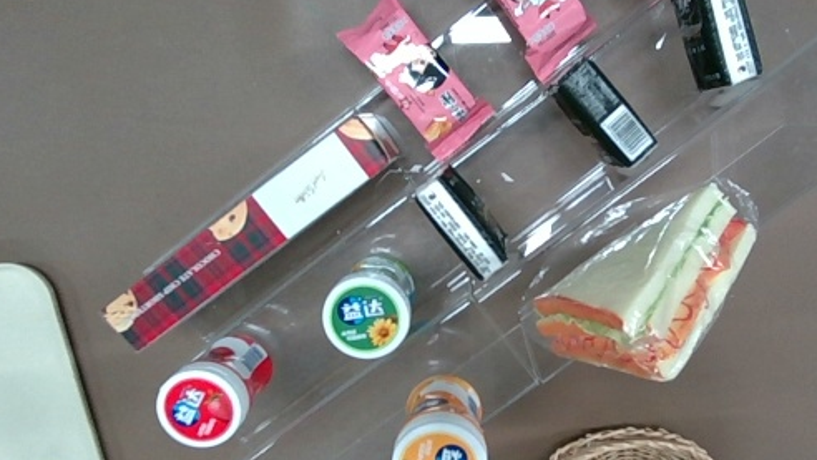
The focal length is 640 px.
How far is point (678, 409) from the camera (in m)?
0.61
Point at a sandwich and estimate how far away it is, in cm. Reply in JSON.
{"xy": [638, 304], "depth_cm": 32.9}
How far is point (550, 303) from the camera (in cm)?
39.9
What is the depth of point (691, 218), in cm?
38.2
